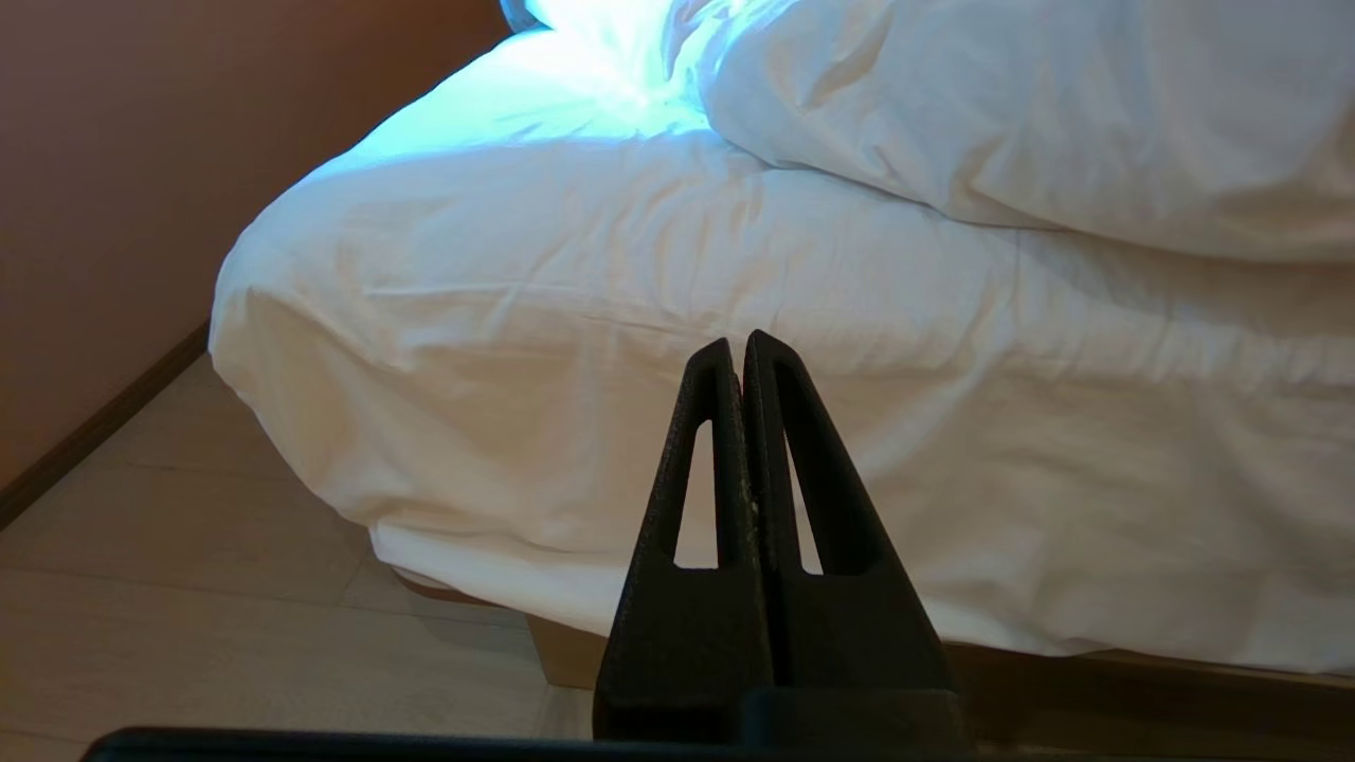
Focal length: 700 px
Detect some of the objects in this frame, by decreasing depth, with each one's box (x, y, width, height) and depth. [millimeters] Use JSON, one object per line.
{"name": "white duvet", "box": [211, 32, 1144, 639], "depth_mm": 446}
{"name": "white duvet", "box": [527, 0, 828, 262], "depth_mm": 325}

